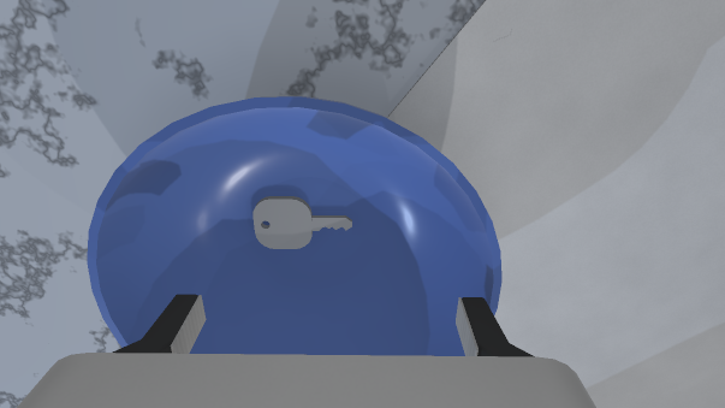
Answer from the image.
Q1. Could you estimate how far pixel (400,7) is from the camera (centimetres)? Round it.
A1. 15 centimetres

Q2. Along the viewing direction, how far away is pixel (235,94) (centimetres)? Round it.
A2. 17 centimetres

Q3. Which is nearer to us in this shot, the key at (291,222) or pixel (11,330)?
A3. The key at (291,222)

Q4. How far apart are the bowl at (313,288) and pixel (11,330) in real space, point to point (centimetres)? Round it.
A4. 17 centimetres

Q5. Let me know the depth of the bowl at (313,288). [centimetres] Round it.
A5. 20 centimetres

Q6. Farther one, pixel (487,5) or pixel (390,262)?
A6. Pixel (390,262)

